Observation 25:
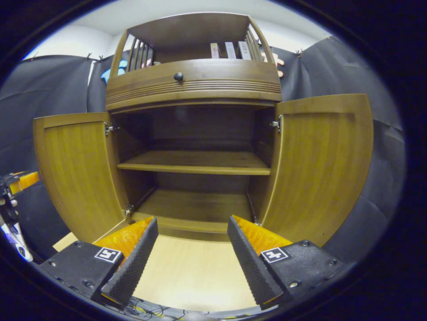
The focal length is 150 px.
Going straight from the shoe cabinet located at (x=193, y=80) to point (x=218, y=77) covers 7.0 cm.
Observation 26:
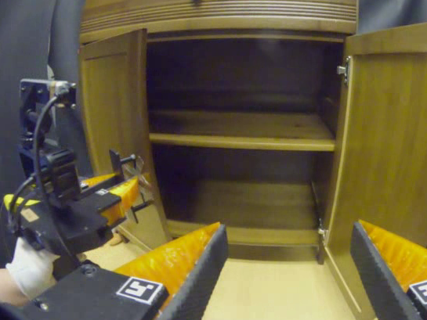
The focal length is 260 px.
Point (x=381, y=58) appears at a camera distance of 22.9 cm.
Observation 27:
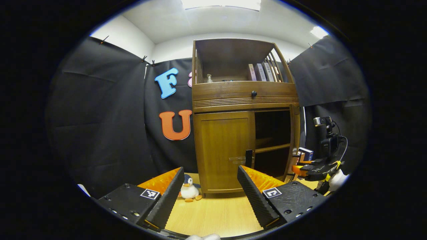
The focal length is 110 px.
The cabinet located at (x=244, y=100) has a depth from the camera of 43.5 cm.
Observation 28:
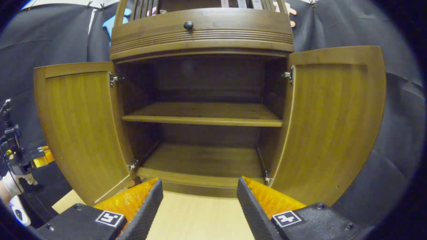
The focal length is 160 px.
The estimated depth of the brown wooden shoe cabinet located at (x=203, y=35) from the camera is 34.7 cm.
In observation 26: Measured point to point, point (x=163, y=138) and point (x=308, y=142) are 29.2 cm apart.
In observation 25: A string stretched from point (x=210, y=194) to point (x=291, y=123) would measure 64.4 cm.
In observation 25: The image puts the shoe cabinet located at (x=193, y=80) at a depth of 33.7 cm.
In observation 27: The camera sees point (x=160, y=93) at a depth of 91.7 cm.
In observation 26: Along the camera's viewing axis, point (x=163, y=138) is 51.6 cm out.
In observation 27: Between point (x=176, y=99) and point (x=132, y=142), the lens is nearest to point (x=132, y=142).
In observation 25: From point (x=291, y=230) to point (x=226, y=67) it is 51.0 cm.
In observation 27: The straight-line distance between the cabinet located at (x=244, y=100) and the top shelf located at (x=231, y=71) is 52.8 cm.
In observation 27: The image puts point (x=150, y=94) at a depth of 89.1 cm.
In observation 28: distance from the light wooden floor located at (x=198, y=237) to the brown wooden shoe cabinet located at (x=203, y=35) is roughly 69.4 cm
